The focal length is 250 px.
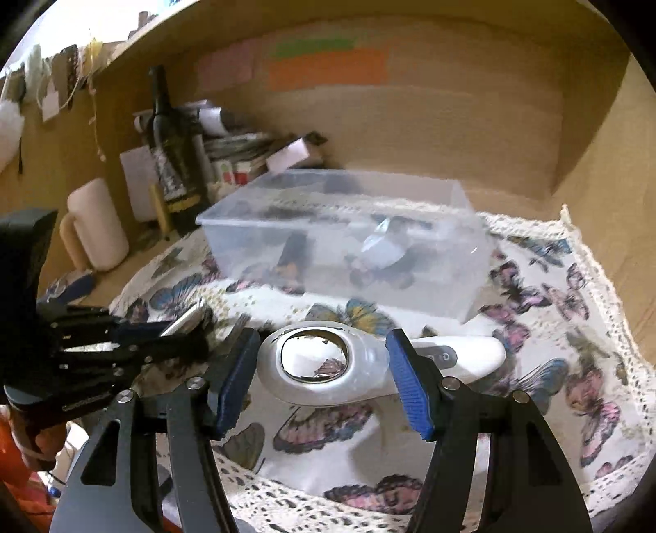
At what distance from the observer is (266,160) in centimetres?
37.8

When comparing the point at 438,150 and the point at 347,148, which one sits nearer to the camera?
the point at 438,150

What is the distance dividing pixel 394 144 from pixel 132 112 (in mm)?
506

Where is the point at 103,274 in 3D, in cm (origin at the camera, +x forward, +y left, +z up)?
(31.7, 37.7, -0.4)

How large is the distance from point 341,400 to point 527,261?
29.5 cm

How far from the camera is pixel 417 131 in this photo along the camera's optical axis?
0.34m

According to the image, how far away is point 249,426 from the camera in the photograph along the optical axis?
5.46 inches

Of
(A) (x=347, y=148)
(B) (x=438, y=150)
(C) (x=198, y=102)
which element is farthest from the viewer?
(A) (x=347, y=148)

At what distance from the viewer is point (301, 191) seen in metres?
0.36

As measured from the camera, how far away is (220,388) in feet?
0.24

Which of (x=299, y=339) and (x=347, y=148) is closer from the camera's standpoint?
(x=299, y=339)

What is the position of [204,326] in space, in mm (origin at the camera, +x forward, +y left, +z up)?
(208, 105, -49)

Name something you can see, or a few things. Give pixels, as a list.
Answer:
- cream mug [99,226]
- clear plastic box [410,197]

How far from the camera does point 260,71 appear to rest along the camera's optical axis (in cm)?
34.5

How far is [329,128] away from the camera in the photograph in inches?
15.23

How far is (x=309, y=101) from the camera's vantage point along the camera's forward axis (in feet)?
1.20

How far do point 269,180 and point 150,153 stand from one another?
0.26m

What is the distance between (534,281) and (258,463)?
0.32 m
